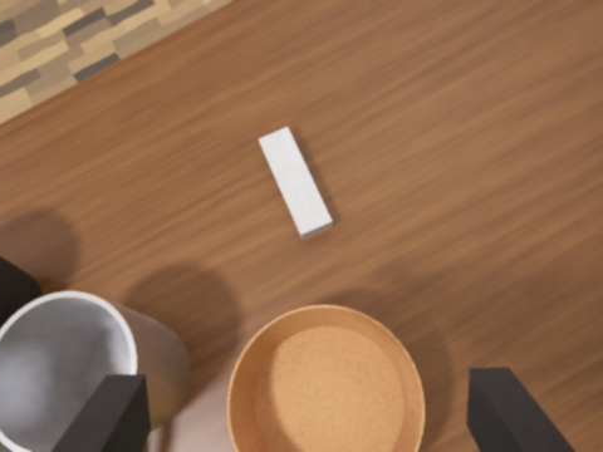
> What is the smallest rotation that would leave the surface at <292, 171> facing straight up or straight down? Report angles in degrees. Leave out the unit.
0
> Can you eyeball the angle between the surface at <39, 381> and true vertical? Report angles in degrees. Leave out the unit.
1
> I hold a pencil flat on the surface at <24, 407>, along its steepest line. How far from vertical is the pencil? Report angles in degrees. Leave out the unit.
0
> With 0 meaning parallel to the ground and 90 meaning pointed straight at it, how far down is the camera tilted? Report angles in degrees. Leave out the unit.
71
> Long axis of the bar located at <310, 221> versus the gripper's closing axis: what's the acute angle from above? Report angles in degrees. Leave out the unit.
68
